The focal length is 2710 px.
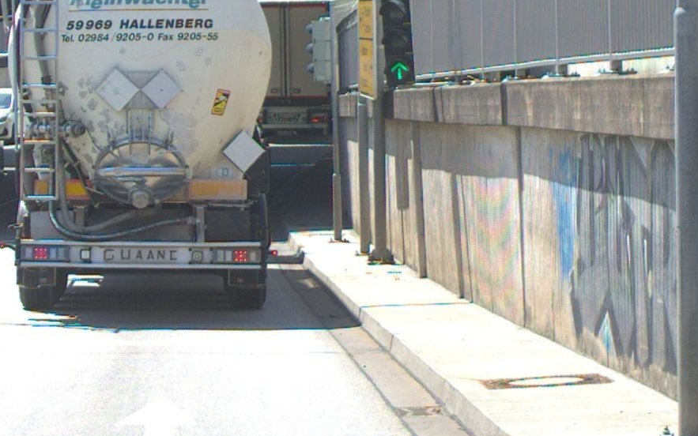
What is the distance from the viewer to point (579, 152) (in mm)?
19512

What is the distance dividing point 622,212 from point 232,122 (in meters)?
8.08

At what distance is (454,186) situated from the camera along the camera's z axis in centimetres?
2949

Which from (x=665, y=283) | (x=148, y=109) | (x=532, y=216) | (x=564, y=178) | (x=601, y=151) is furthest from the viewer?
(x=148, y=109)

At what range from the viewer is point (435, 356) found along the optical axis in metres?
19.8

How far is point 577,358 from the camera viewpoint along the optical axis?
61.2 feet

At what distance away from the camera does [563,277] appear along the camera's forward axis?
20594 mm

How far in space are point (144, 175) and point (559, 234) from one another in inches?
197

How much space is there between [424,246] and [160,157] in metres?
10.1

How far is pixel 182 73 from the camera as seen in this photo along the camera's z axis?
24701 mm

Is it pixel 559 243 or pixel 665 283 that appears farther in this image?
pixel 559 243

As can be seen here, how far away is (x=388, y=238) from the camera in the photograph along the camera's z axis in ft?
119

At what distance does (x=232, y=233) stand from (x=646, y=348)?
8.89m

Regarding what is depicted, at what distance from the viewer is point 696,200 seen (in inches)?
583

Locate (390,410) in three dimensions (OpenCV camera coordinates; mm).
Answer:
(257, 1177, 16684)

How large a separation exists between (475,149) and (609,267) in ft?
29.3

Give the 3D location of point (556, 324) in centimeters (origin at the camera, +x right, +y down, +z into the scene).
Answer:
(161, 82, 2114)

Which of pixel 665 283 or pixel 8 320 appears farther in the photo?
pixel 8 320

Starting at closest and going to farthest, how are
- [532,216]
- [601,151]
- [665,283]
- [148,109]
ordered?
[665,283], [601,151], [532,216], [148,109]

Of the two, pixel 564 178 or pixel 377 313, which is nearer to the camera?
pixel 564 178

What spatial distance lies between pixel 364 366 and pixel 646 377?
3700 millimetres

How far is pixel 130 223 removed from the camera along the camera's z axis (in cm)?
2496

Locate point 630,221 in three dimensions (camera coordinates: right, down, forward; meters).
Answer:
(1.76, 0.02, 17.05)
